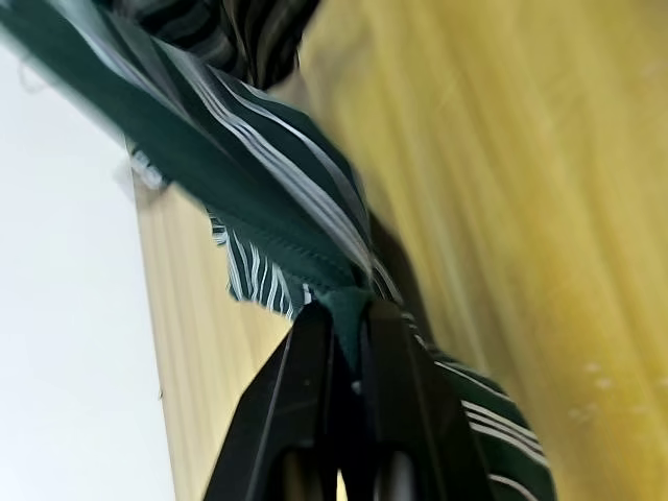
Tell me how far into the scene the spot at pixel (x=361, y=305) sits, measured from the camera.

78 millimeters.

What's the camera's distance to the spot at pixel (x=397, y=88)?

215 millimeters.

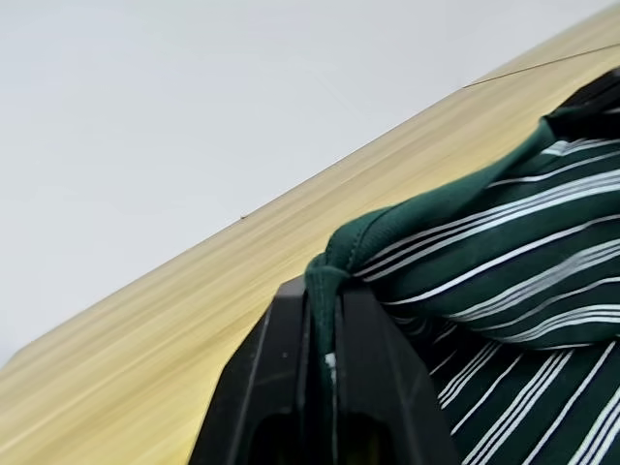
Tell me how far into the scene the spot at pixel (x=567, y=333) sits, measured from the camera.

141 millimeters.

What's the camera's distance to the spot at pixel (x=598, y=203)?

123 millimeters.

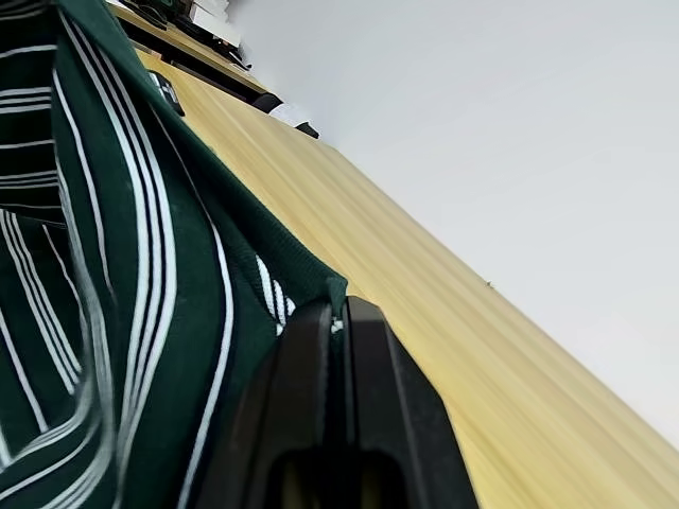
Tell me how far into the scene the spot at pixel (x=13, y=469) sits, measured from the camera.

122 millimeters.

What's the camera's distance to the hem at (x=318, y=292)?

100 millimeters.

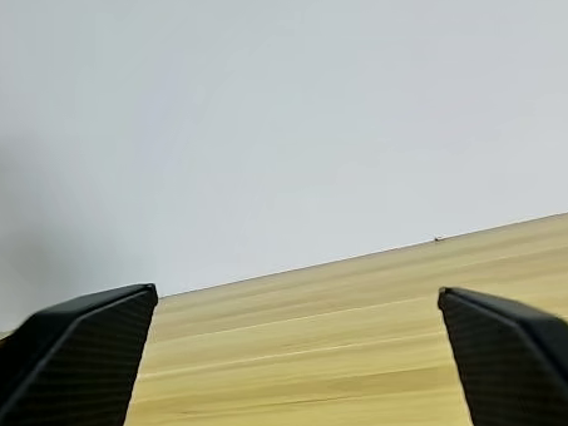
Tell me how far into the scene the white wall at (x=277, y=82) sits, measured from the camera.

743 millimeters.

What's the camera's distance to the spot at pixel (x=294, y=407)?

290 millimeters.

